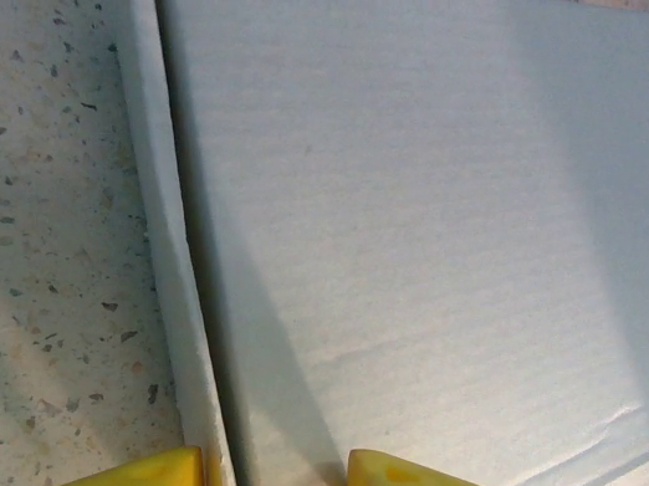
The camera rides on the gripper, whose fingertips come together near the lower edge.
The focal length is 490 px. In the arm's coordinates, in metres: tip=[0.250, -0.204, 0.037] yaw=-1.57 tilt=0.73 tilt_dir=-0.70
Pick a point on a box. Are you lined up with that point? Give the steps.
Box: at (419, 223)
Where the gripper would land if lowered vertically: (260, 467)
Gap right in the image ~ 0.049 m
Gap up in the image ~ 0.056 m
Image right, in the arm's axes = (cos(yaw), sin(yaw)) = (cos(-1.57), sin(-1.57)) = (0.001, -1.000)
Image up, in the arm's axes = (-sin(yaw), cos(yaw)) = (1.000, 0.001)
Move = gap right * image right + gap up * image up = 0.049 * (0.001, -1.000) + 0.056 * (1.000, 0.001) = (0.056, -0.049) m
Goal = tip + move = (0.250, -0.204) + (0.056, -0.049) = (0.306, -0.253) m
Length of the move = sqrt(0.056**2 + (-0.049)**2) = 0.074 m
Lined up (within 0.02 m)? 0.074 >= 0.02, so no
